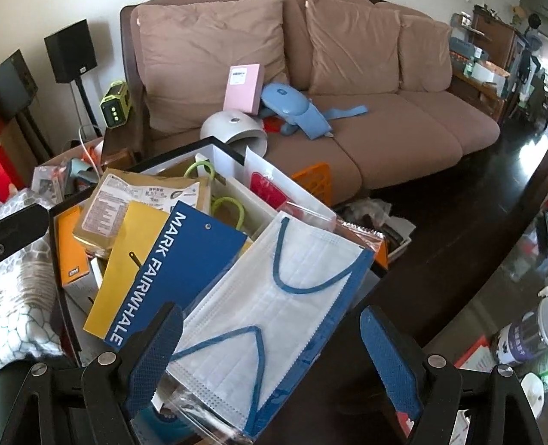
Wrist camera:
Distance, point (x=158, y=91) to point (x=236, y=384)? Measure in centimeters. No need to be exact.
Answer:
Best guess: 88 centimetres.
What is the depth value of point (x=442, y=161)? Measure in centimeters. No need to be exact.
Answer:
90 centimetres from the camera.
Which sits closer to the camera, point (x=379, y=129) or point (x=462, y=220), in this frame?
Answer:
It looks like point (x=379, y=129) is nearer.
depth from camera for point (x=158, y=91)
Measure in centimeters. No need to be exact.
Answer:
Point (x=158, y=91) sits about 74 centimetres away.
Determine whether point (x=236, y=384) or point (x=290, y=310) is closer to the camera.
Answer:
Going with point (x=236, y=384).
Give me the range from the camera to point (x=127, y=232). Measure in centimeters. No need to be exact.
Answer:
Looks like 20 centimetres.
